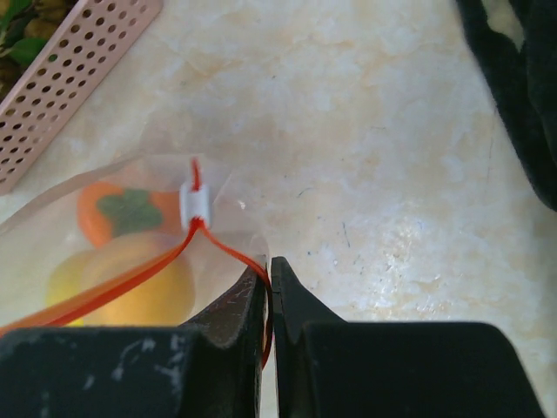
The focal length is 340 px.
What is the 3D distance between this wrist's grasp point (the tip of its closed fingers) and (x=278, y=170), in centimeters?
18.0

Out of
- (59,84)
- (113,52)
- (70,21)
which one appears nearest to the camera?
(70,21)

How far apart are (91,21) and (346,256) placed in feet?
0.946

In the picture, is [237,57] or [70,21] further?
[237,57]

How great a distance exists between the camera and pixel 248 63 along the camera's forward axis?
1.020 ft

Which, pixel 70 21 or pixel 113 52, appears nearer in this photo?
pixel 70 21

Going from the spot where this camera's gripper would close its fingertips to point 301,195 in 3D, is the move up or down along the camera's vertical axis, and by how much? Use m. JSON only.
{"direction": "up", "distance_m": 0.035}

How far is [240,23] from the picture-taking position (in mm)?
308

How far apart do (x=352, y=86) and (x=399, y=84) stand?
4.0 centimetres

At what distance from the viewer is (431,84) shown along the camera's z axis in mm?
289

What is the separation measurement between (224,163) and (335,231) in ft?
0.405

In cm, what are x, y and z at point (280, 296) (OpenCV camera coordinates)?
(0.1, 2.3, 9.5)

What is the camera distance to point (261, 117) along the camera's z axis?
0.316 m

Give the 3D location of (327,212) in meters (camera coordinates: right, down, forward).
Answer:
(0.046, 0.000, 0.318)

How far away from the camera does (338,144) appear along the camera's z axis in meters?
0.308

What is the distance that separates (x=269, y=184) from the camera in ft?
1.058

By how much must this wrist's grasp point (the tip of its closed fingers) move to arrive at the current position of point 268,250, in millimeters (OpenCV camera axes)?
(-6, 17, 182)

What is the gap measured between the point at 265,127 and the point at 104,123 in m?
0.166

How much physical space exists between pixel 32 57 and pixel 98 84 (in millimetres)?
83

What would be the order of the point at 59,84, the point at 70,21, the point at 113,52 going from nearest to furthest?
the point at 70,21 < the point at 59,84 < the point at 113,52

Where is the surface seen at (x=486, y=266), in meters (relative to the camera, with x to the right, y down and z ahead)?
(0.185, 0.049, 0.302)

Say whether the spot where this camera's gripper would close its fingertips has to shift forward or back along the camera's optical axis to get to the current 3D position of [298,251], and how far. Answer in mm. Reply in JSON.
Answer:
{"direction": "forward", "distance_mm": 177}

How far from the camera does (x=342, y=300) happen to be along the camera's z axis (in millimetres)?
326

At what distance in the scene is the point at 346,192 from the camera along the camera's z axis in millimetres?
312

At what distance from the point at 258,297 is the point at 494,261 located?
0.939ft

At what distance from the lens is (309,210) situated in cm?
32.0
